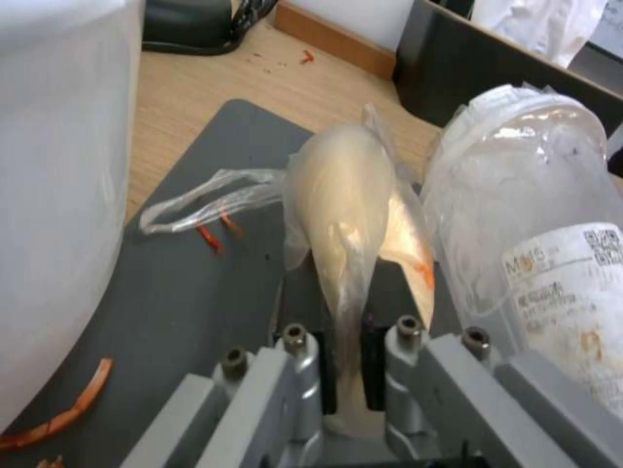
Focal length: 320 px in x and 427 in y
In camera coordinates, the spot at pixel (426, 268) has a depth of 11.8 centimetres.
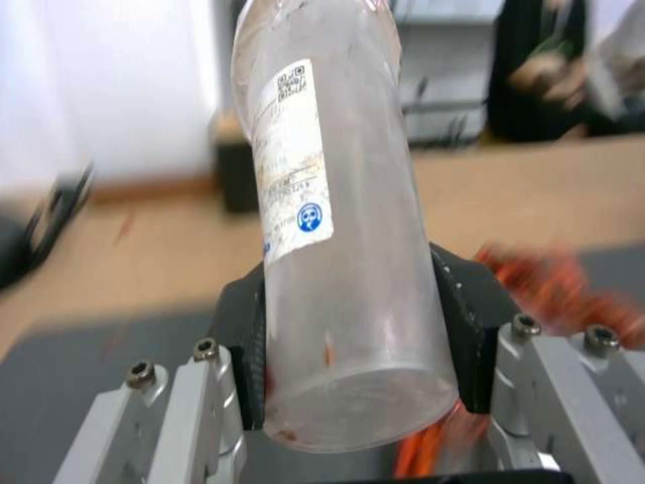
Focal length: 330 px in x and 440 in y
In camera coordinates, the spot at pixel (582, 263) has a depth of 34.8 centimetres.
